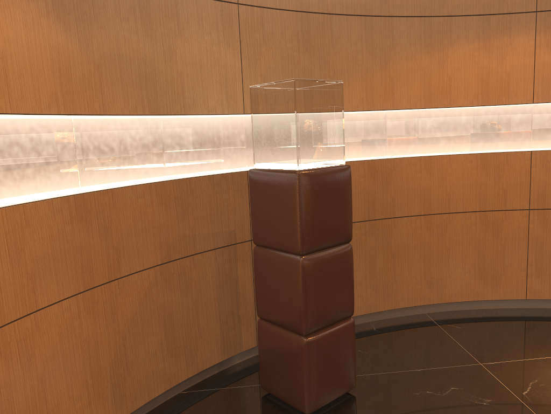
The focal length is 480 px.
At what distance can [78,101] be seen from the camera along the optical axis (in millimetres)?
2457

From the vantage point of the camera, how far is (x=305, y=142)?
8.82ft

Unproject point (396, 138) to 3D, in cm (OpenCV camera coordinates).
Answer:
(102, -58, 405)

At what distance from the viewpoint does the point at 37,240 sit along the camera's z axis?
7.43 feet

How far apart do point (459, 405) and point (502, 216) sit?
194 centimetres

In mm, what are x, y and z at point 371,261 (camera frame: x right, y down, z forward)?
(827, 469, 4134)

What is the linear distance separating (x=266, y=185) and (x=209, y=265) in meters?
0.81

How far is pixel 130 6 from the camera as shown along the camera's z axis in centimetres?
271

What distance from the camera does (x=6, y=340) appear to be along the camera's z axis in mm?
2112

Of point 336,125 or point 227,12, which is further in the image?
point 227,12

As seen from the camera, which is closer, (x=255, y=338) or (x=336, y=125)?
(x=336, y=125)

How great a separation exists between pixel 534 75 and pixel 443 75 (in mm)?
778

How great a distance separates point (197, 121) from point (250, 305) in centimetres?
141

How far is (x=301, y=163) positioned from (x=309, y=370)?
47.8 inches

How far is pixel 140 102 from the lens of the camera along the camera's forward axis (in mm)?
2800

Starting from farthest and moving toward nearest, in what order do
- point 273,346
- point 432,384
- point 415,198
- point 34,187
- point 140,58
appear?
point 415,198 > point 432,384 > point 273,346 > point 140,58 > point 34,187

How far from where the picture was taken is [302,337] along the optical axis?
281cm

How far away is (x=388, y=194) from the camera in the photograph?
4.10 meters

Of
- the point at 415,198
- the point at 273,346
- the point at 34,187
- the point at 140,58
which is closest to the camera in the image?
the point at 34,187

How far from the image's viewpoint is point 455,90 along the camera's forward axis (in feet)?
13.4

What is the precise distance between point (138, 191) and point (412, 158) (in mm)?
2391

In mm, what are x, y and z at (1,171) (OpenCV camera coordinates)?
(-1198, -154, 2090)

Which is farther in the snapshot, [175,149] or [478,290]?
[478,290]
